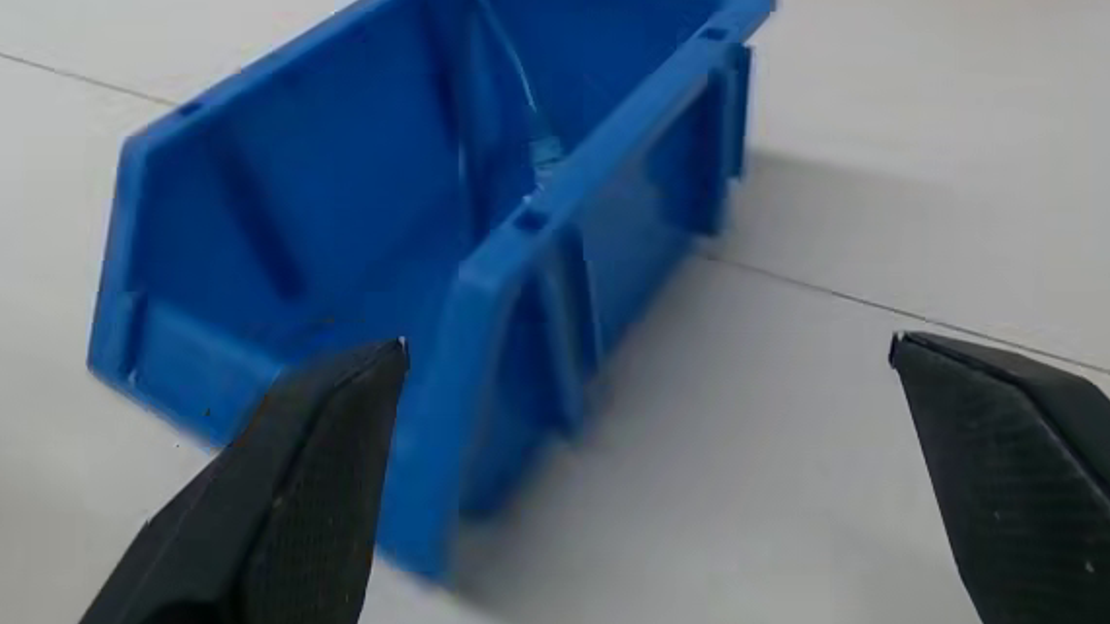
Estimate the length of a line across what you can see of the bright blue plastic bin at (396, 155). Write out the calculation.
True span ≈ 13.6 cm
Opposite edges: (262, 60), (631, 322)
Apparent span = √((631 - 262)² + (322 - 60)²) = 453 px
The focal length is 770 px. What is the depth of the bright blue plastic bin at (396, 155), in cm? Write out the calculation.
Distance = focal length · true span / apparent span = 770 · 13.6 / 453 = 23.1 cm
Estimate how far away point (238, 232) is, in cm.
22.4
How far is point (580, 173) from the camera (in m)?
0.18
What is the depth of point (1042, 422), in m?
0.07
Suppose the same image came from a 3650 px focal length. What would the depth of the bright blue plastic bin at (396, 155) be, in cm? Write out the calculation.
Distance = focal length · true span / apparent span = 3650 · 13.6 / 453 = 109.6 cm
